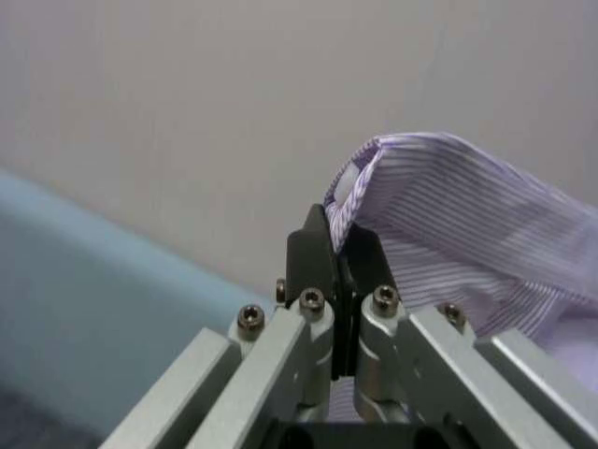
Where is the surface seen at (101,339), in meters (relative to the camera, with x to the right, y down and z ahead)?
(-0.491, 0.208, 0.763)

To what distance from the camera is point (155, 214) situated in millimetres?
814

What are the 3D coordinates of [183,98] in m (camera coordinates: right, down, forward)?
(-0.276, -0.240, 0.744)

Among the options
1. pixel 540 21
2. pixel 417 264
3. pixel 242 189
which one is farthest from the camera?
pixel 242 189

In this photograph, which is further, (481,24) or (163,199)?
(163,199)

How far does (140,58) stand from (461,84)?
73.0 cm

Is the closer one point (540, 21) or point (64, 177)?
point (540, 21)

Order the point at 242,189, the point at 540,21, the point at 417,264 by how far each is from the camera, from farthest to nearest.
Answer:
the point at 242,189 > the point at 540,21 > the point at 417,264

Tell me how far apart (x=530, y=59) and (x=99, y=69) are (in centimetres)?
97.1

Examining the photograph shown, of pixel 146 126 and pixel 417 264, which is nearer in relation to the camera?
pixel 417 264

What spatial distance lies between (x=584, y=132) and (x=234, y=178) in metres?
0.719

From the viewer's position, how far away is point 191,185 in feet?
2.555

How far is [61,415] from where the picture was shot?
29.62 inches

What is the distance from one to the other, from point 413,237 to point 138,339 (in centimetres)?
75.6

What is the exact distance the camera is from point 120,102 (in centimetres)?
78.1

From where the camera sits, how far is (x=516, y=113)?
1.903ft

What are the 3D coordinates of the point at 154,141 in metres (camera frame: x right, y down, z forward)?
(-0.364, -0.169, 0.779)

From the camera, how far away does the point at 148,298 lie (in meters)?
0.726

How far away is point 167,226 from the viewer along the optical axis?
0.813 metres

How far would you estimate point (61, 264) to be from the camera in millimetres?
772

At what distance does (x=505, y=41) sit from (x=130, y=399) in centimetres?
102.1

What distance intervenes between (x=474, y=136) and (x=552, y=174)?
0.157 meters

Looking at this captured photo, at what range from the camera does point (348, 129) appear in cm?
65.5
